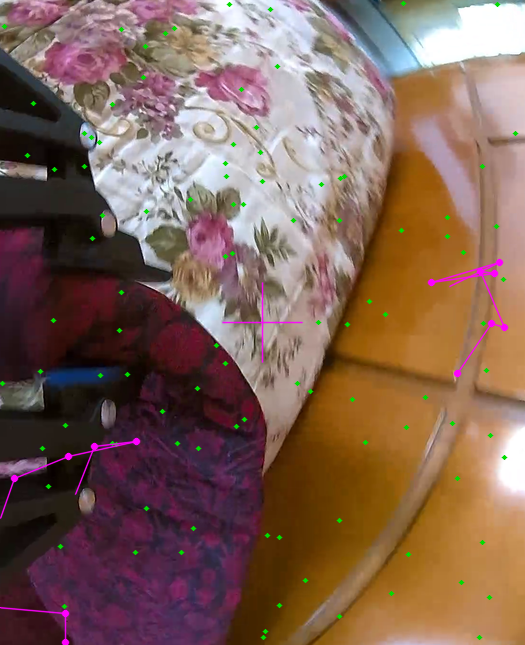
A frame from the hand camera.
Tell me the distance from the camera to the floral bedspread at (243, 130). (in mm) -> 201 millimeters
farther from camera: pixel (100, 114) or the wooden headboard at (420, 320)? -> the wooden headboard at (420, 320)
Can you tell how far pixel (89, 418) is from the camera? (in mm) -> 63 millimeters
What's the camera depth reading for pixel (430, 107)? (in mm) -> 378 millimeters
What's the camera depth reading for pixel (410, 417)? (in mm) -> 243 millimeters
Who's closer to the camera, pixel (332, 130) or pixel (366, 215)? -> pixel (332, 130)
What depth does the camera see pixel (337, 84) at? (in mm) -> 259 millimeters
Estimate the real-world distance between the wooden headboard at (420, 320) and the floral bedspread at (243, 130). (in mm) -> 246 millimeters
